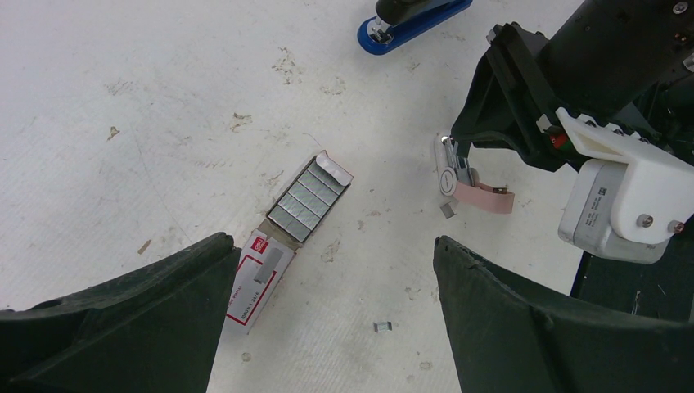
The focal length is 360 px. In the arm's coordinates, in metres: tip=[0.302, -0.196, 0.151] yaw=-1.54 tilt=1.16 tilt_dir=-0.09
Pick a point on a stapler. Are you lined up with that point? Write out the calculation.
Stapler: at (406, 16)
Going straight down, the gripper lands at: (292, 266)
Offset right in the picture ≈ 0.085 m
Offset up in the picture ≈ 0.217 m
Picture right, in the arm's axes = (cos(yaw), sin(yaw)) = (cos(-1.54), sin(-1.54)) = (0.031, -1.000)
Picture up, in the arm's axes = (-sin(yaw), cos(yaw)) = (1.000, 0.031)
Move = offset right × picture right + offset up × picture up = 0.085 × (0.031, -1.000) + 0.217 × (1.000, 0.031) = (0.220, -0.078) m
Target = tip + move = (0.302, -0.196) + (0.220, -0.078) = (0.522, -0.274) m
Distance to move = √(0.220² + (-0.078)²) = 0.233 m
Lined up (within 0.02 m)? 0.233 ≥ 0.02, so no
